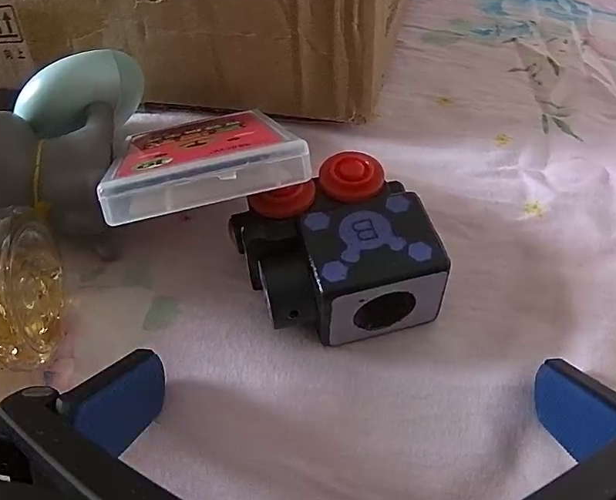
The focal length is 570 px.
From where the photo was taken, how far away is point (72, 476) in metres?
0.067

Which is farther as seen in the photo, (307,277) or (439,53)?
(439,53)

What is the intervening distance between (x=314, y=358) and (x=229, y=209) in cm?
6.5

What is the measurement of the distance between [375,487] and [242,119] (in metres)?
0.124

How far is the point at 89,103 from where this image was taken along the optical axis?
182 millimetres

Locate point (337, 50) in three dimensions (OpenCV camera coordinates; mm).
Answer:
(10, -70, 193)

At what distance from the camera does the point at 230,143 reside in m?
0.156

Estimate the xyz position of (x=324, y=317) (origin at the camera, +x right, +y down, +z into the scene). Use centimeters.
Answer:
(0.4, 1.8, 14.9)

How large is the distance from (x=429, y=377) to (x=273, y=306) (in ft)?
0.153

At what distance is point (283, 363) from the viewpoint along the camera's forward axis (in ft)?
0.518

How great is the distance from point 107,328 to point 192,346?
2.8cm

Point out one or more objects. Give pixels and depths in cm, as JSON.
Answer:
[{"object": "red label", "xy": [210, 162], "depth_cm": 14.3}, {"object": "cardboard box", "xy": [186, 24], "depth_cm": 19.9}]

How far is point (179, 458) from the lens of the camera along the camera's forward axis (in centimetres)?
14.0

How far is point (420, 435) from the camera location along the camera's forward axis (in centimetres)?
14.0

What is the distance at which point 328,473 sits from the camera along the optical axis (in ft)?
0.445

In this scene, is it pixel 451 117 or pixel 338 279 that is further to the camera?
pixel 451 117

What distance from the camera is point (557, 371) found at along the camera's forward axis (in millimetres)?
126

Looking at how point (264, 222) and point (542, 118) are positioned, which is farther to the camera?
point (542, 118)
